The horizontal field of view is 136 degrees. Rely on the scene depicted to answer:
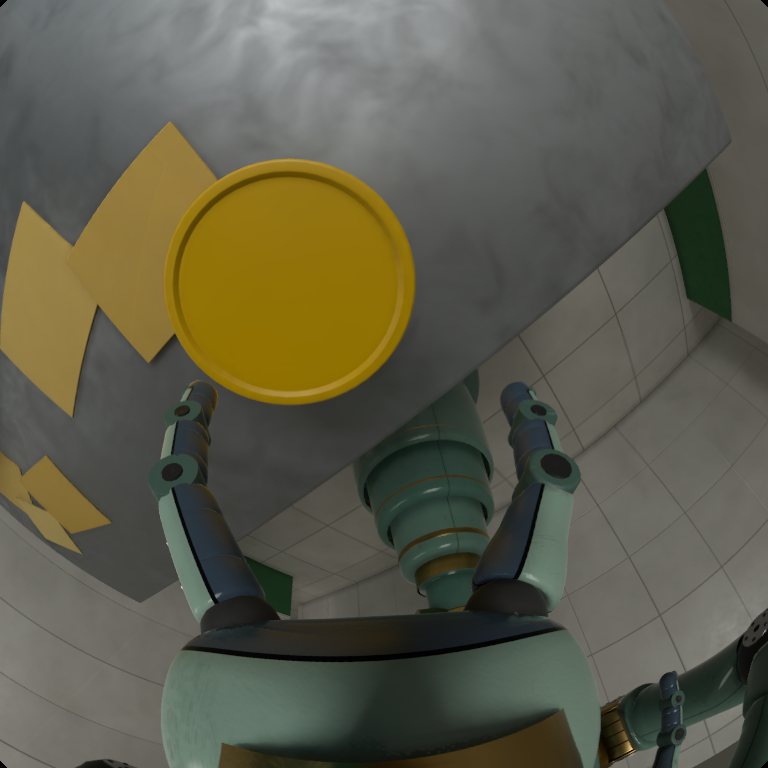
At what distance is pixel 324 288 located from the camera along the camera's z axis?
0.395ft

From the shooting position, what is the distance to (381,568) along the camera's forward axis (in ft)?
5.80

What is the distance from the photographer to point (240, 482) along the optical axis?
29.3cm

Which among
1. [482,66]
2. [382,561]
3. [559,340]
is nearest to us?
[482,66]

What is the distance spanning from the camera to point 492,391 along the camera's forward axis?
1.15 m

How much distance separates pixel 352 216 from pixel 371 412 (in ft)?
0.58

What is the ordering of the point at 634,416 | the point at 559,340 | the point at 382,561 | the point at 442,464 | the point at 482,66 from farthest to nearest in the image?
the point at 382,561, the point at 634,416, the point at 559,340, the point at 442,464, the point at 482,66

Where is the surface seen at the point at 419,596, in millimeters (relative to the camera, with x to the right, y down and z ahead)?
(193, 1158, 1500)

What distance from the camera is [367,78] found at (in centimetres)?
13.6

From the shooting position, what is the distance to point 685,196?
0.64m

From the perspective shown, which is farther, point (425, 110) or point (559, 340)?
point (559, 340)

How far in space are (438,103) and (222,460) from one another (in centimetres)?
33.7

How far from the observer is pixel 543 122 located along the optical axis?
0.502 feet

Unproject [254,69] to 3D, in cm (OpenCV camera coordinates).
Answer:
(-8.1, -19.7, 12.3)

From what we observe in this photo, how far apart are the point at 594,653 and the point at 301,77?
5.282 ft

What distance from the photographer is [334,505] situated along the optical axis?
140.1 centimetres

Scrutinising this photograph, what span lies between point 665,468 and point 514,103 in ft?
5.05

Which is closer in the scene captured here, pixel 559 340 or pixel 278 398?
pixel 278 398

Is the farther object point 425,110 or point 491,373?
point 491,373

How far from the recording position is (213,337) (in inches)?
4.86

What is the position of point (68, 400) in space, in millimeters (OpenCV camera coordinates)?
(-325, 17, 221)

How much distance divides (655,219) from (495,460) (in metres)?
1.24

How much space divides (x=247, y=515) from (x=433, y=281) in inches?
12.08
